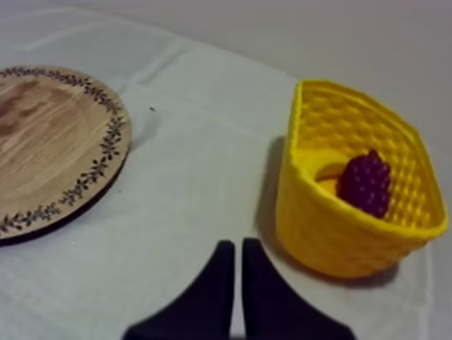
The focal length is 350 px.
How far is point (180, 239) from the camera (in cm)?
32.0
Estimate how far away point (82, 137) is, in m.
0.36
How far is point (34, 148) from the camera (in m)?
0.33
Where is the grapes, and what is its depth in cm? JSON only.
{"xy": [365, 183], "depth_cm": 39.1}
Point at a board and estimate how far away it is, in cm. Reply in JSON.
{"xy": [29, 127], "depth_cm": 35.3}
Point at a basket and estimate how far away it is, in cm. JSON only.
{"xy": [337, 236], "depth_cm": 29.6}
